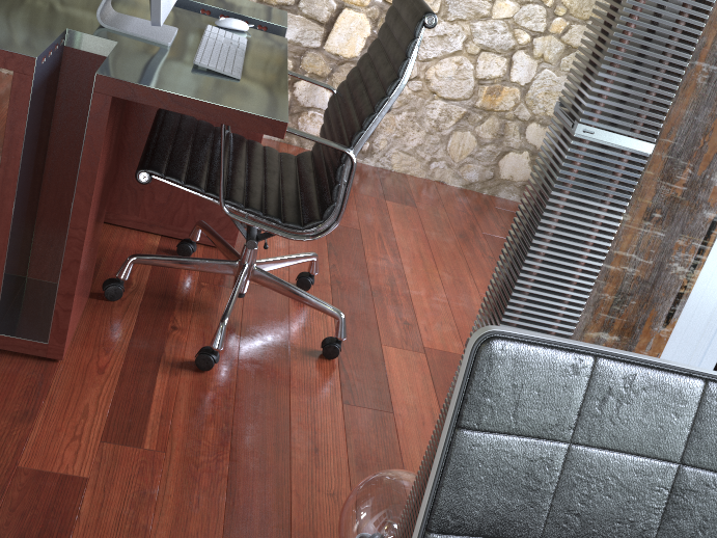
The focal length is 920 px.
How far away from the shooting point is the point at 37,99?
208cm

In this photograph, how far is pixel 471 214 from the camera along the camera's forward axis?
4.13 m

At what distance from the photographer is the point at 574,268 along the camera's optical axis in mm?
1290

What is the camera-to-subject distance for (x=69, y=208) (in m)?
2.43

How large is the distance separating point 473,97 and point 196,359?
2.30 metres

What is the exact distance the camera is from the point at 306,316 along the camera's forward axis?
9.34 ft

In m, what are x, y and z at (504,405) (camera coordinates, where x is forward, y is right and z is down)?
(0.99, 0.16, 0.15)

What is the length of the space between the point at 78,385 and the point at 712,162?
1.58m

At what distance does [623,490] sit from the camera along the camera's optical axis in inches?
41.1

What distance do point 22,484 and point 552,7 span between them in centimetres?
313

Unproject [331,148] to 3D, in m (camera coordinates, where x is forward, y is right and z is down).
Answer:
(2.47, -0.07, -0.32)

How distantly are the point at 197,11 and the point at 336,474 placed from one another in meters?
1.57

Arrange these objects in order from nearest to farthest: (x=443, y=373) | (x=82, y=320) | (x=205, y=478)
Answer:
(x=205, y=478)
(x=82, y=320)
(x=443, y=373)

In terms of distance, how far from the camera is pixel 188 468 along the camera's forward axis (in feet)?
6.79

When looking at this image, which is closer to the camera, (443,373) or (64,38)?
(64,38)

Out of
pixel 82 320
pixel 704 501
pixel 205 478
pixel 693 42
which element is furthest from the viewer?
pixel 82 320

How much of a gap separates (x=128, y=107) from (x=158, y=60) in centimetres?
70

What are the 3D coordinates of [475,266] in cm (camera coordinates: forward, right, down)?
(359, 46, -1)

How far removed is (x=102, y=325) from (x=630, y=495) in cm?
175

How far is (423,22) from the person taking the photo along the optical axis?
7.24 feet

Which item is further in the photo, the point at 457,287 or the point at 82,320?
the point at 457,287

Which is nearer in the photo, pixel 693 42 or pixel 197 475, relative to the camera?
pixel 693 42

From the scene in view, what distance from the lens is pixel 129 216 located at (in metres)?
3.02
